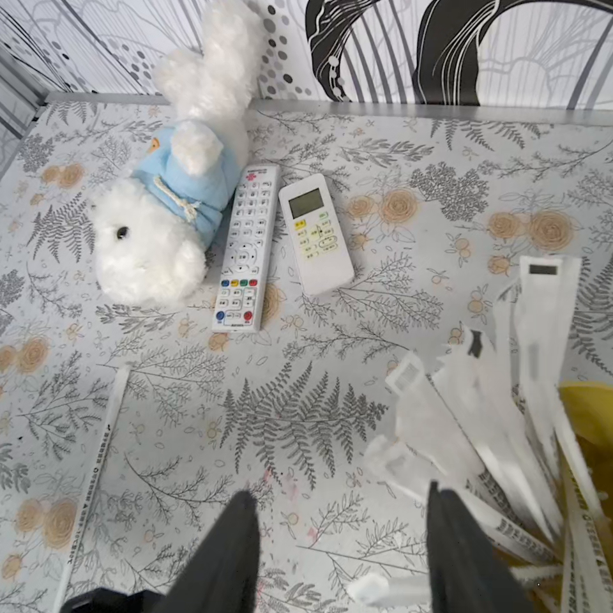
Along the gripper's pointing direction, the white plush toy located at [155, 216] lies ahead of the fingertips by 0.319 metres.
To reach the white plush toy, the hand has to go left.
